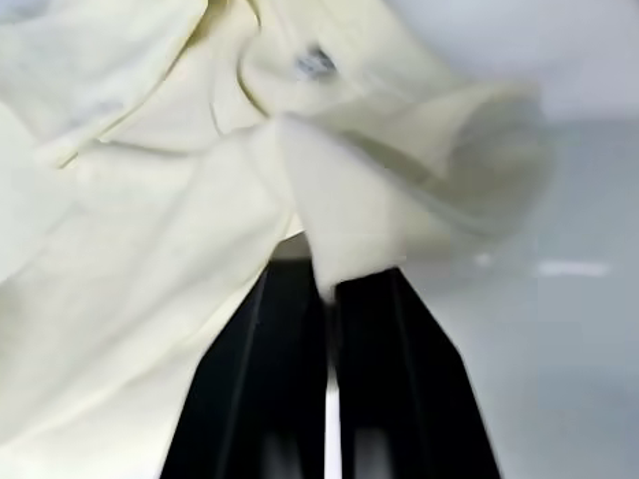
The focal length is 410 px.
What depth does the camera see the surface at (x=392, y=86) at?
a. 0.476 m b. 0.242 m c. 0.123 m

c

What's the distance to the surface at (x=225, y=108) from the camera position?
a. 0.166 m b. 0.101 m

a

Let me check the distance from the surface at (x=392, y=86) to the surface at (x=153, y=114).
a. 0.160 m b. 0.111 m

b

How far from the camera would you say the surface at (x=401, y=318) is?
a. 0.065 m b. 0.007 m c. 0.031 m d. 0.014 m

a

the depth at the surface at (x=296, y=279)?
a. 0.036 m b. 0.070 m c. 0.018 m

b

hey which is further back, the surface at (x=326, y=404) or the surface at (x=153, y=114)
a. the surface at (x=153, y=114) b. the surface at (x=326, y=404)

a

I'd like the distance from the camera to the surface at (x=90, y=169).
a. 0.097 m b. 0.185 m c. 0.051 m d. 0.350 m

b

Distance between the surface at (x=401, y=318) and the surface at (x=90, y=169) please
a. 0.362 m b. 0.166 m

b

